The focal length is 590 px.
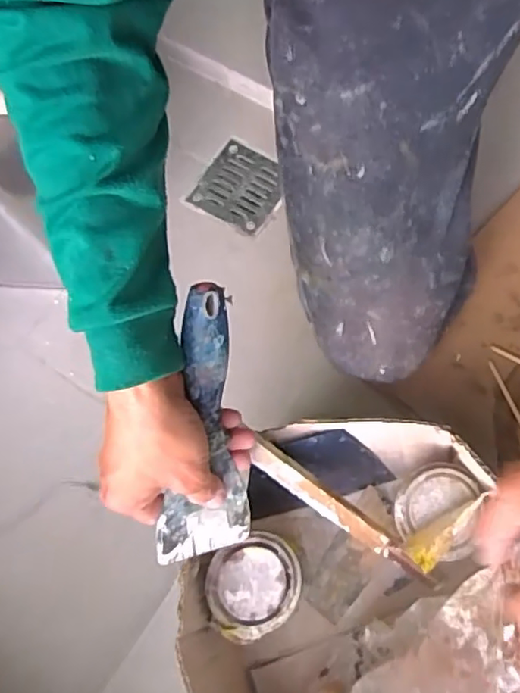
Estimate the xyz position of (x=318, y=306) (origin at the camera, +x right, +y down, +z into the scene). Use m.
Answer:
(0.055, -0.035, 0.497)

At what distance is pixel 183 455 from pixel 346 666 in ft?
0.85

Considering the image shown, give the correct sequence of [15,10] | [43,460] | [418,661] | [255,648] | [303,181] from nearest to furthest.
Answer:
[15,10] < [418,661] < [303,181] < [255,648] < [43,460]

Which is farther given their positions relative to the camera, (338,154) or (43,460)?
(43,460)

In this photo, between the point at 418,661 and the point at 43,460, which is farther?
the point at 43,460

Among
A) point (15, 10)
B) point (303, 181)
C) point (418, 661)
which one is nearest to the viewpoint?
point (15, 10)

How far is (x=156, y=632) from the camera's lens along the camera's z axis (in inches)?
22.38

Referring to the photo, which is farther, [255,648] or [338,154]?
[255,648]

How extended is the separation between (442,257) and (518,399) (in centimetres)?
17.7

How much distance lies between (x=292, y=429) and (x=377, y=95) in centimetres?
26.7

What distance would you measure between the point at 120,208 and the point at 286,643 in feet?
1.28

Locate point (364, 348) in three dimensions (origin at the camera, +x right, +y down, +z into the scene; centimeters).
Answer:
(9.2, 0.1, 48.6)

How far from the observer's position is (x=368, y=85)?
1.264ft

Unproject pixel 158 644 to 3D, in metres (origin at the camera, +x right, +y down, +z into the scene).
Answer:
(-0.085, 0.271, 0.570)

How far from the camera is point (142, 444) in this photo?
14.72 inches

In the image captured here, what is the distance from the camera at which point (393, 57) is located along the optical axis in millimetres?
380

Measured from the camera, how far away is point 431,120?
396 mm

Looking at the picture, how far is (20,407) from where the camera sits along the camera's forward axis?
2.247 ft

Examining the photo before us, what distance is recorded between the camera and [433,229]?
1.496ft

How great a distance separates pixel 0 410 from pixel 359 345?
1.351 feet

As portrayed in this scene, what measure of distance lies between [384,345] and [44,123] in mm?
286

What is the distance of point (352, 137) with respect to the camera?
40.4 cm

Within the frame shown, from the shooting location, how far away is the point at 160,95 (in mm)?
377
